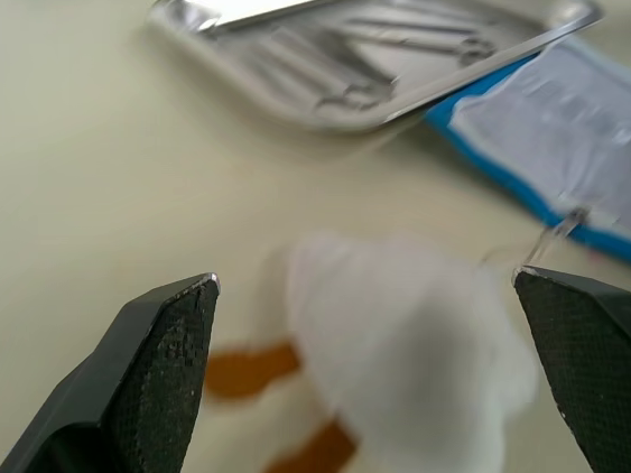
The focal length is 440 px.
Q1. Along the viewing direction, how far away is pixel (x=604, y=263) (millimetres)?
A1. About 183 millimetres

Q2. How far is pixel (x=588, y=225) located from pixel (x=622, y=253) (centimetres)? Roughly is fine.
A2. About 2 centimetres

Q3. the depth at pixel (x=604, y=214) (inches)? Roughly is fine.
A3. About 8 inches

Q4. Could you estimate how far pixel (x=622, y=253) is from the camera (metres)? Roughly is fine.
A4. About 0.19 metres

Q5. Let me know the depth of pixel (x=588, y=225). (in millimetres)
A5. About 197 millimetres

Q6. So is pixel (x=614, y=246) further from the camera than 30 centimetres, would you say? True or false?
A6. False

